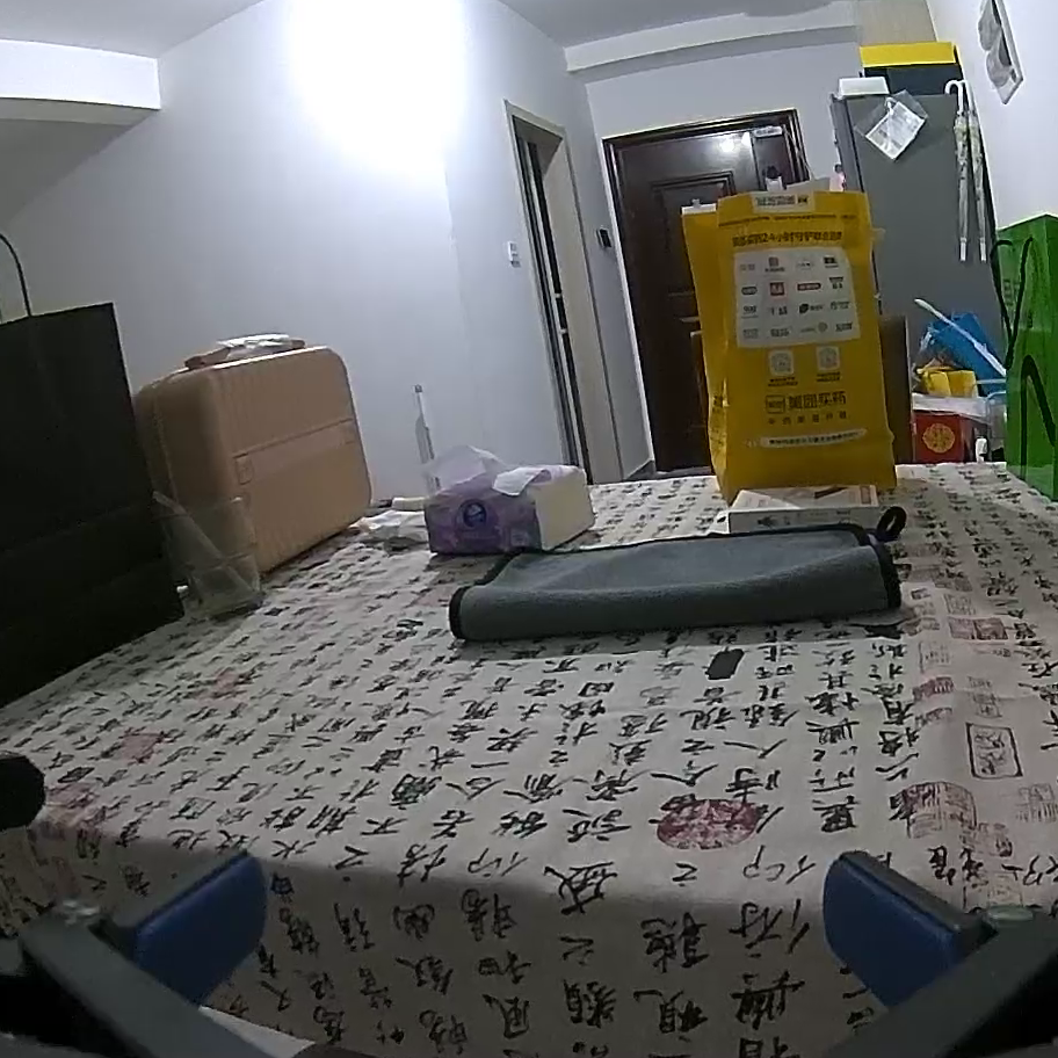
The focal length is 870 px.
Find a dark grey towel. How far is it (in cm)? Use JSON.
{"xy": [787, 574], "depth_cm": 52.1}
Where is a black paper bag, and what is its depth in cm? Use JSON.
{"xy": [0, 443], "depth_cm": 61.6}
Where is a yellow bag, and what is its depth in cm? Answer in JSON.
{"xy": [787, 302], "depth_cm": 73.6}
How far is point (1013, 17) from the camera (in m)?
1.57
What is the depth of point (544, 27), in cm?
376.6
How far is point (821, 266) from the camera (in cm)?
72.3
